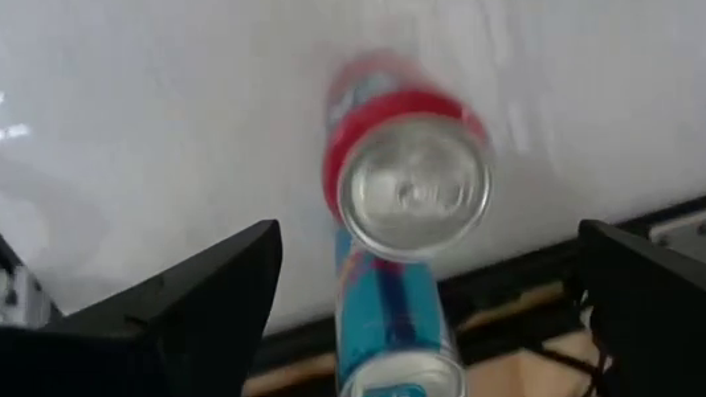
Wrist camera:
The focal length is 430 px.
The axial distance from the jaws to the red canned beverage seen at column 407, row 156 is 4.3 cm.
